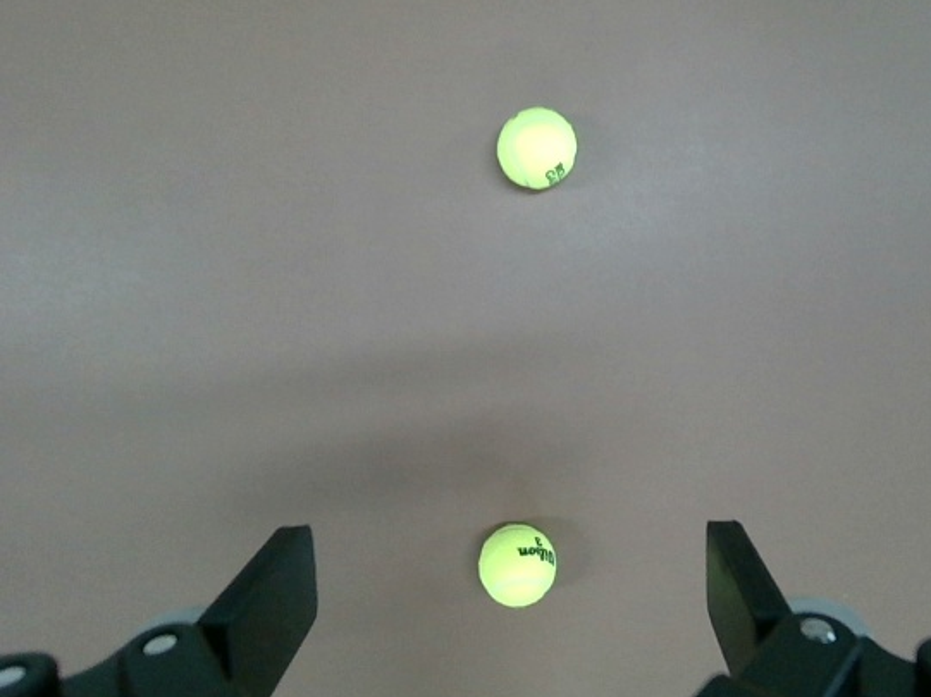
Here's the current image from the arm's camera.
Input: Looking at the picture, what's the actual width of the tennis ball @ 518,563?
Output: Maybe 65 mm.
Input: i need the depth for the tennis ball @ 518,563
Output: Looks like 554 mm.
